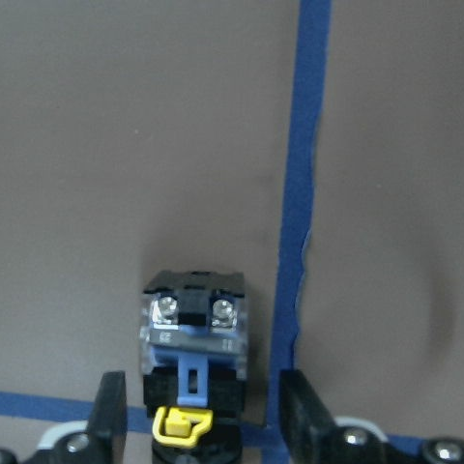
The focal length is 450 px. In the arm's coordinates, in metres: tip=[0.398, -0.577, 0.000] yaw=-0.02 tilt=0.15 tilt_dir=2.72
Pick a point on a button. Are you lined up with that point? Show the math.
Button: pixel (195, 338)
Where the gripper would land: (201, 395)
Gap right in the picture ≈ 0.001 m
Gap up in the picture ≈ 0.030 m
Picture right, in the arm's axes = (cos(yaw), sin(yaw)) = (cos(-0.02), sin(-0.02)) = (1.000, -0.020)
Picture up, in the arm's axes = (-sin(yaw), cos(yaw)) = (0.020, 1.000)
Move = gap right * picture right + gap up * picture up = 0.001 * (1.000, -0.020) + 0.030 * (0.020, 1.000) = (0.002, 0.030) m
Target = tip + move = (0.398, -0.577) + (0.002, 0.030) = (0.400, -0.547) m
Length of the move = sqrt(0.002^2 + 0.030^2) = 0.030 m
Lined up (within 0.02 m)? 0.030 >= 0.02, so no
